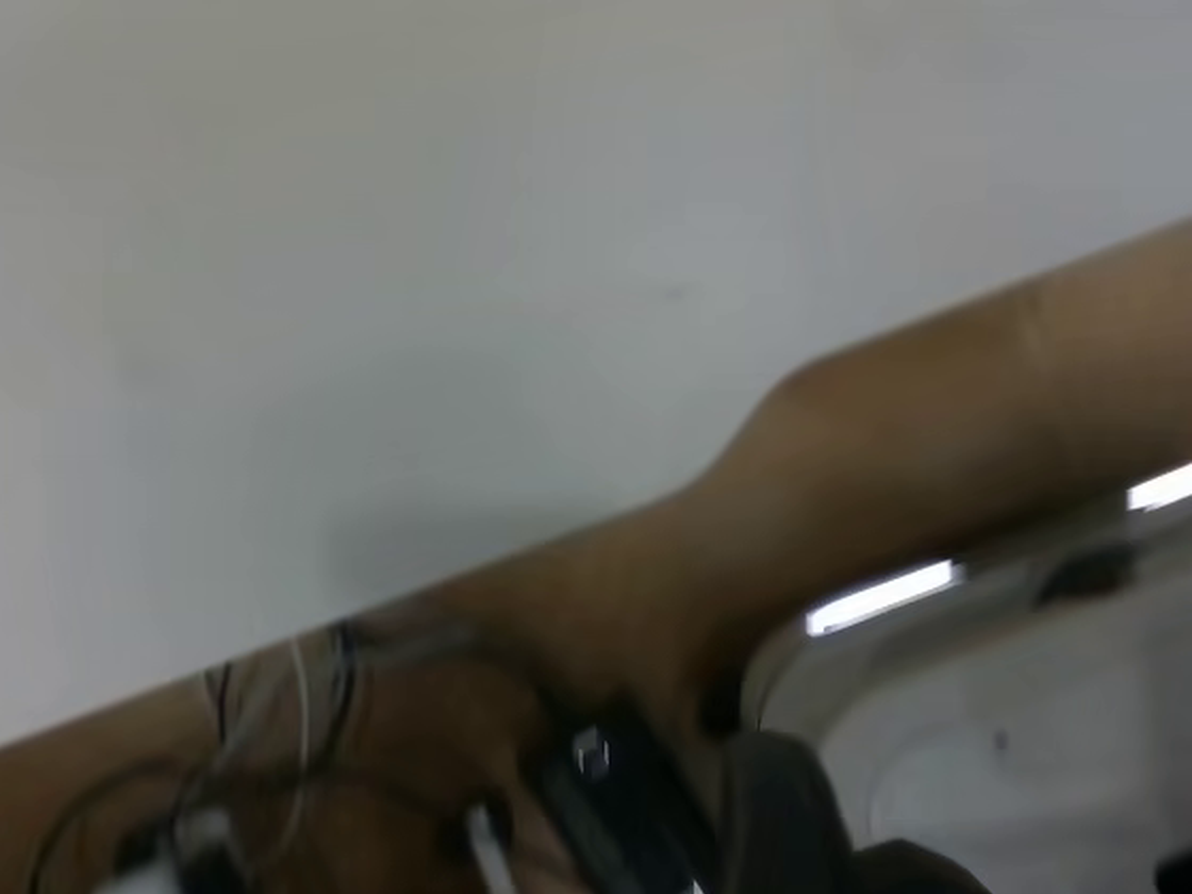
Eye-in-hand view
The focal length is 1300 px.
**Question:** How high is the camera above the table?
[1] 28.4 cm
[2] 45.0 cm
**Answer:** [2]

